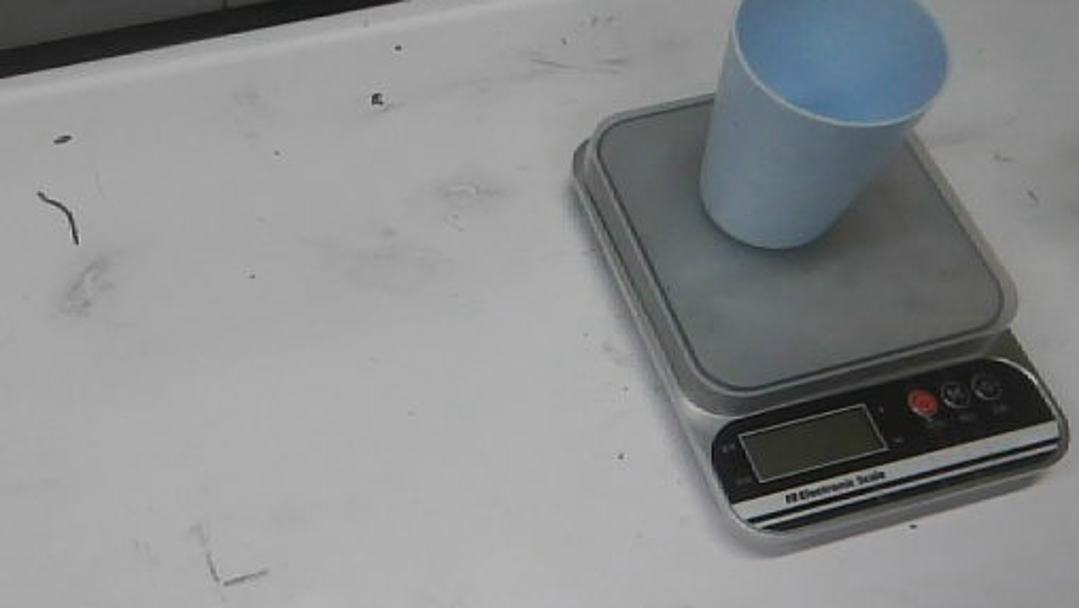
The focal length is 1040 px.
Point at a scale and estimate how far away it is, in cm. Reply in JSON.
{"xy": [854, 387], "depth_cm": 41.3}
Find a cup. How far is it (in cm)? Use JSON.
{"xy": [831, 73], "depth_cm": 39.9}
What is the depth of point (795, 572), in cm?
40.1
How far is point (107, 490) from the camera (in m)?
0.405
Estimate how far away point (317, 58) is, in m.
0.513
